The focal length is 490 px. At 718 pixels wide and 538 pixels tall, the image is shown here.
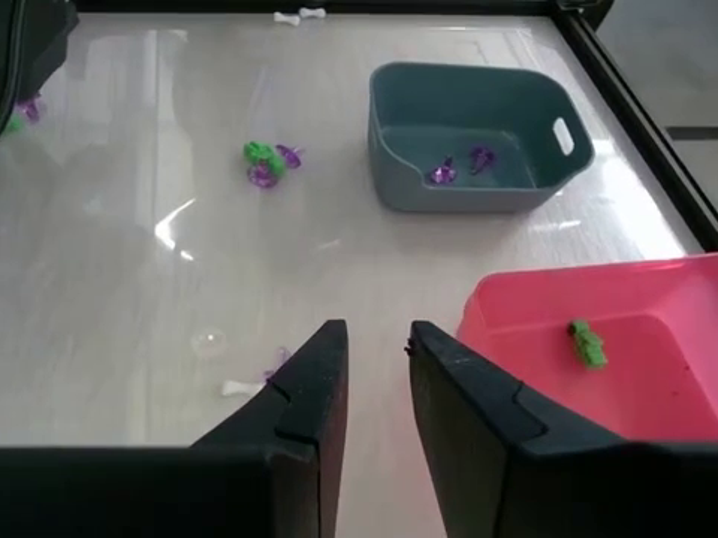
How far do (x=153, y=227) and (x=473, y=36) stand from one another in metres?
0.372

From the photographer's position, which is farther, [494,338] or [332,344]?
[494,338]

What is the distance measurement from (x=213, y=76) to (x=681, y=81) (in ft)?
7.391

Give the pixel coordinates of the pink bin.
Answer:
(645, 344)

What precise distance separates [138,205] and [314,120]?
0.156 m

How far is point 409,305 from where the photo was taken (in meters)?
0.325

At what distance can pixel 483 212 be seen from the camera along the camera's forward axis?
1.233 ft

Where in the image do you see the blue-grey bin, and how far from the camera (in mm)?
[473,136], 410 mm

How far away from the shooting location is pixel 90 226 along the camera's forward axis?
315 mm

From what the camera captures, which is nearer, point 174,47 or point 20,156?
point 20,156

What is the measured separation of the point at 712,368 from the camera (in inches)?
12.60

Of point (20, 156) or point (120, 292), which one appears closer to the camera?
point (120, 292)

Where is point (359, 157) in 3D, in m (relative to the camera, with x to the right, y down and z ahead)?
(0.000, -0.088, 0.385)

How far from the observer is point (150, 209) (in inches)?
12.94

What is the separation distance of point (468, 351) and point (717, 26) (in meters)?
2.995

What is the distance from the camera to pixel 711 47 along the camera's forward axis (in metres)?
2.199

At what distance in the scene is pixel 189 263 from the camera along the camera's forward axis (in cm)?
31.3

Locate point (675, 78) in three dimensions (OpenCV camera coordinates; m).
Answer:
(1.304, -0.786, 2.026)

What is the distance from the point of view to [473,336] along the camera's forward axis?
285mm
